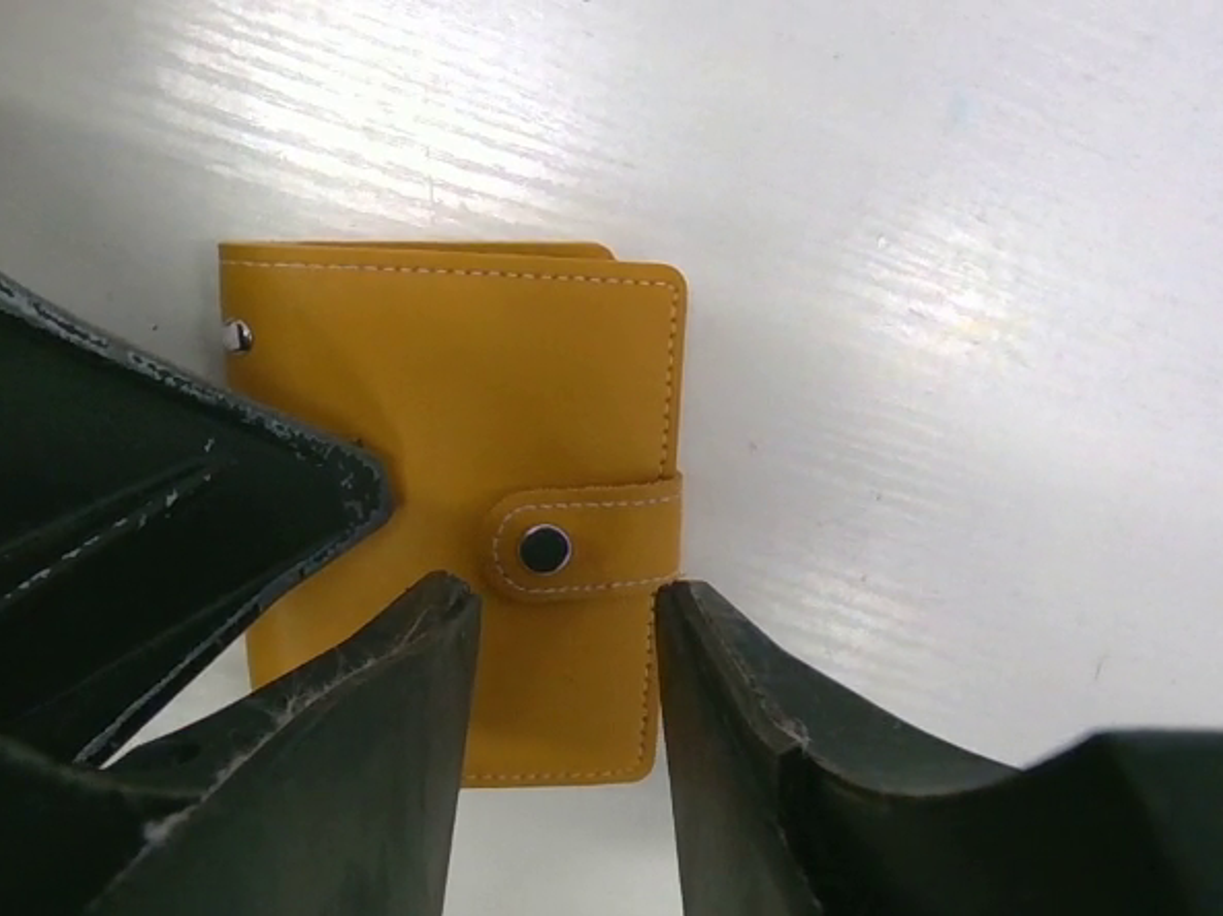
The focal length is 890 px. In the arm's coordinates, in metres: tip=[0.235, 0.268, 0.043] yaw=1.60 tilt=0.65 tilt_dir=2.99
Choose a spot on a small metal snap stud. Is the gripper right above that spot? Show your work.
Small metal snap stud: pixel (545, 547)
Going straight down, the gripper lands at: (552, 569)
Gap right in the image ≈ -0.002 m
Gap up in the image ≈ 0.004 m
Image right, in the arm's axes = (cos(yaw), sin(yaw)) = (cos(1.60), sin(1.60)) = (-0.029, 1.000)
Image up, in the arm's axes = (-sin(yaw), cos(yaw)) = (-1.000, -0.029)
Move = gap right × image right + gap up × image up = -0.002 × (-0.029, 1.000) + 0.004 × (-1.000, -0.029) = (-0.004, -0.002) m
Goal = tip + move = (0.235, 0.268) + (-0.004, -0.002) = (0.231, 0.266) m
Distance to move = √((-0.004)² + (-0.002)²) = 0.004 m
Lined up (within 0.02 m)? 0.004 < 0.02, so yes
